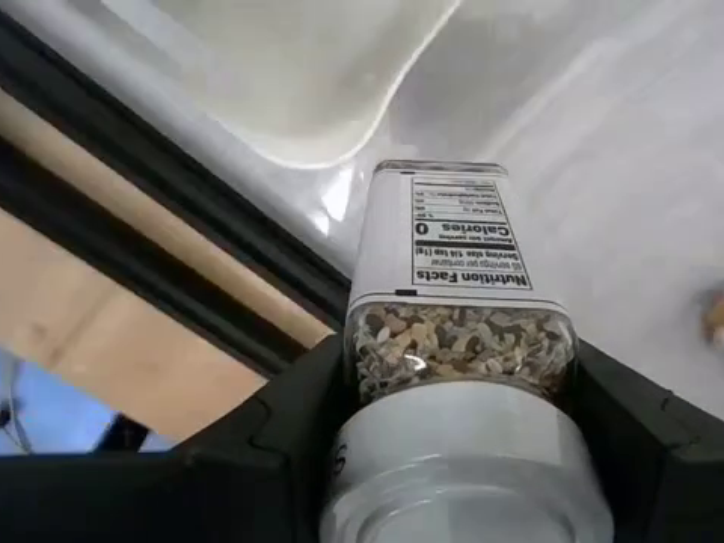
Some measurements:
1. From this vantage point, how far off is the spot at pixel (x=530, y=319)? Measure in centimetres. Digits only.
7.7
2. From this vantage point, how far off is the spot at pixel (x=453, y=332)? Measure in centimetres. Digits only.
7.6
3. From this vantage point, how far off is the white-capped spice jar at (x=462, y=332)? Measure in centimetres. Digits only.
7.6
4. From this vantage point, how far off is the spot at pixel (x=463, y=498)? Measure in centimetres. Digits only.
6.2
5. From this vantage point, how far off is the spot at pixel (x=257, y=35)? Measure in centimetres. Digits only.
20.3
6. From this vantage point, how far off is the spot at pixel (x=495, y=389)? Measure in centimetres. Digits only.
6.8
